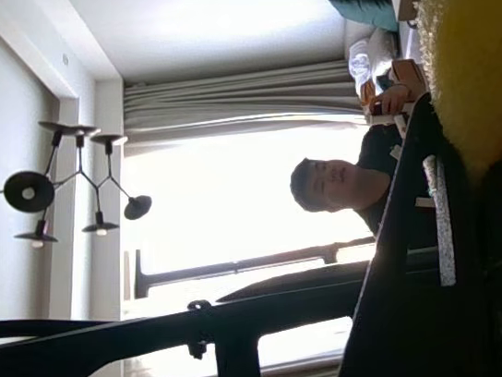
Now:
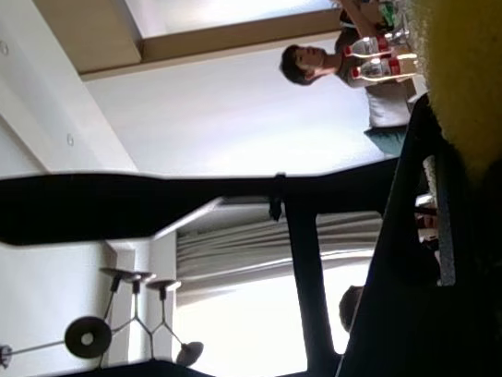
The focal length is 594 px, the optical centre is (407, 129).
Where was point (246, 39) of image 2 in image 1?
out of view
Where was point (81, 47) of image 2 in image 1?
out of view
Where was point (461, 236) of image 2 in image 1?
on the gripper
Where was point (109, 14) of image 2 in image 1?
out of view
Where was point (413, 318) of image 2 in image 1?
on the gripper
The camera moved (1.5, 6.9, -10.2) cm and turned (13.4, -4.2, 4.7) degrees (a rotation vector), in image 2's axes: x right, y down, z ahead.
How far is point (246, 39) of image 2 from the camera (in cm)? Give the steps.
Match in image 1: out of view, so can't triangulate
Estimated depth: about 398.5 cm
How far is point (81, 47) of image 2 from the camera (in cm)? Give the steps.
Match in image 1: out of view, so can't triangulate
Estimated depth: about 367.4 cm
